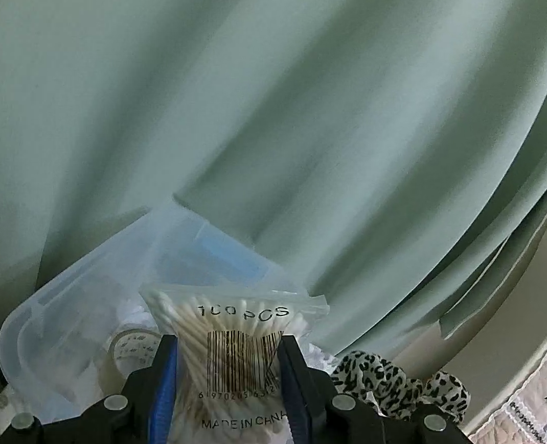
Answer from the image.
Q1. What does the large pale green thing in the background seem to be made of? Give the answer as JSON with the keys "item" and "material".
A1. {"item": "curtain", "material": "fabric"}

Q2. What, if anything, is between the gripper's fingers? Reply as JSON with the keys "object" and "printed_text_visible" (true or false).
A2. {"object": "clear plastic bag of thin white sticks that look like cotton swabs", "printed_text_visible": true}

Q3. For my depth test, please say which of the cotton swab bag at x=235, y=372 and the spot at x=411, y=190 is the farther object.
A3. spot at x=411, y=190

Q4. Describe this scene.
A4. A black gripper is at the bottom of the view, with a clear packet of thin white sticks between its fingers. Behind it is a translucent plastic box with a few things inside, and a black and white spotted item lies to the right. A pale green curtain hangs across most of the background.

